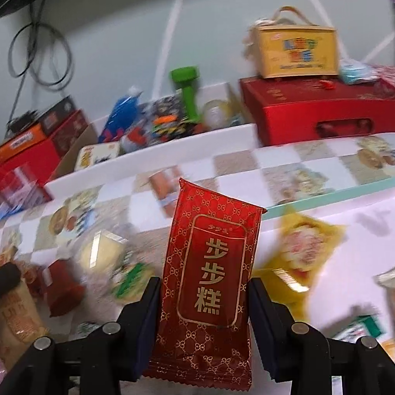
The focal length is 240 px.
From this vantage point, how far off is the surface at (368, 250)? -> 19.0 centimetres
Identify whichever of the green-and-white packet located at (133, 280) and the yellow packet located at (303, 246) lies farther from the camera. -> The green-and-white packet
Need depth of the surface at (207, 278) from the camera. -> 11.1 centimetres
how far away is the surface at (0, 226) from the camera in this shot -> 37.4 centimetres
Quick sanity check: the surface at (387, 221) more than 40 centimetres out from the camera? (Y/N) -> N
Quick sanity check: the surface at (43, 354) more than 2 centimetres out from the camera? (Y/N) -> Y
